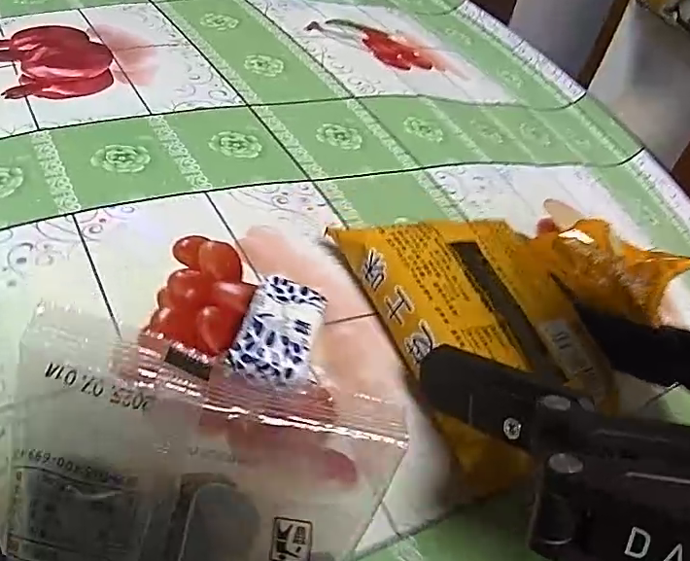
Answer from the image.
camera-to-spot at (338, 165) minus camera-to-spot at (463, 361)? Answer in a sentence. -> Compared with the spot at (463, 361), the spot at (338, 165) is farther from the lens by 97 mm.
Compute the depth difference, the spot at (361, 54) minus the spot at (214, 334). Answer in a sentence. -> The distance from the camera to the spot at (361, 54) minus the distance to the spot at (214, 334) comes out to 176 mm.
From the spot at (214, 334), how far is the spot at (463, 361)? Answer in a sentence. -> The real-world distance between the spot at (214, 334) and the spot at (463, 361) is approximately 70 mm.
